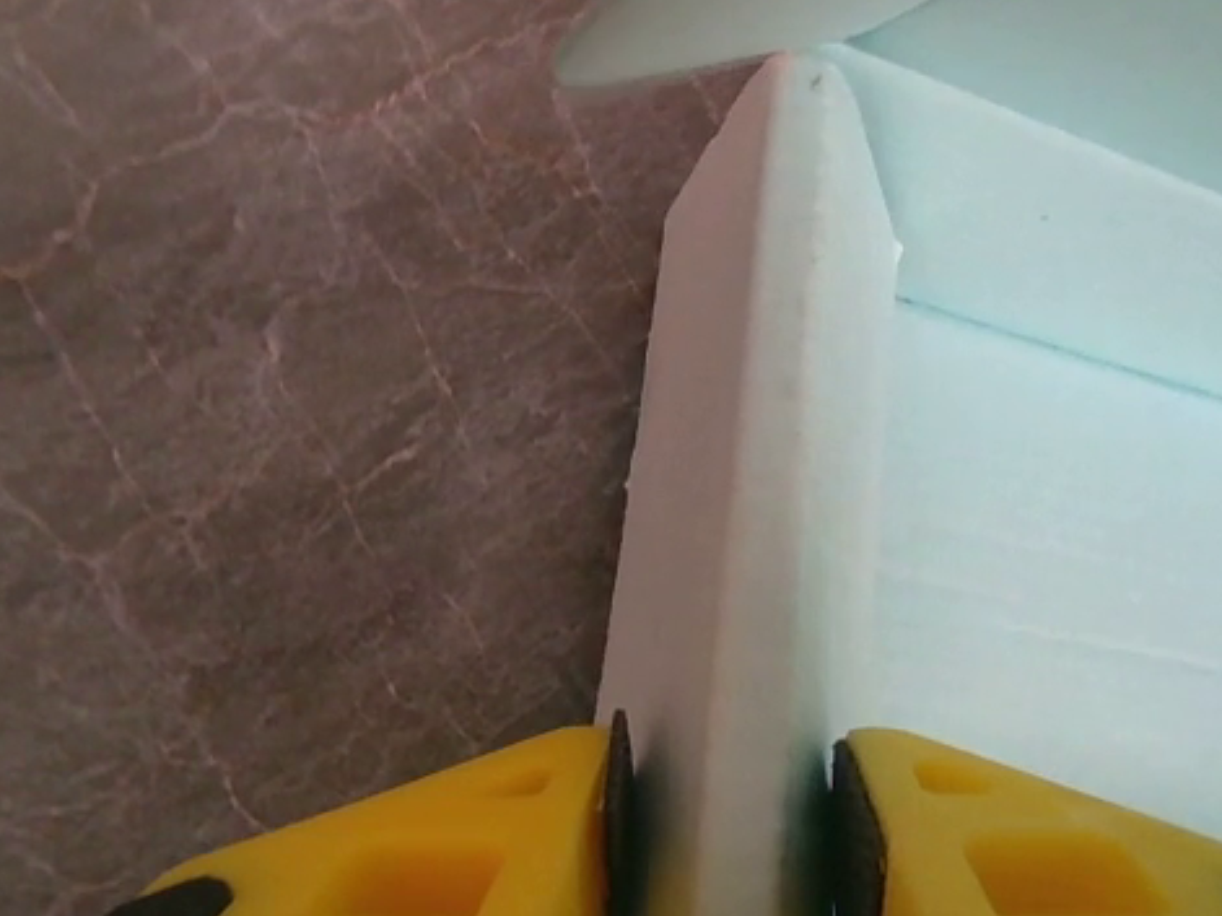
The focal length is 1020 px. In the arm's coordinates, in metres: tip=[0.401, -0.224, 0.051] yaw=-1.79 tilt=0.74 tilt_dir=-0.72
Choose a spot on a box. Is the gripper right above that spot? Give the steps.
Box: at (758, 476)
Where the gripper would land: (732, 777)
Error right in the picture ≈ -0.003 m
Error up in the picture ≈ 0.026 m
Picture right, in the arm's axes = (cos(yaw), sin(yaw)) = (cos(-1.79), sin(-1.79)) = (-0.217, -0.976)
Picture up, in the arm's axes = (-sin(yaw), cos(yaw)) = (0.976, -0.217)
Move = error right × picture right + error up × picture up = -0.003 × (-0.217, -0.976) + 0.026 × (0.976, -0.217) = (0.026, -0.003) m
Goal = tip + move = (0.401, -0.224) + (0.026, -0.003) = (0.427, -0.227) m
Length of the move = √(0.026² + (-0.003)²) = 0.026 m
Lined up (within 0.02 m)? 0.026 ≥ 0.02, so no
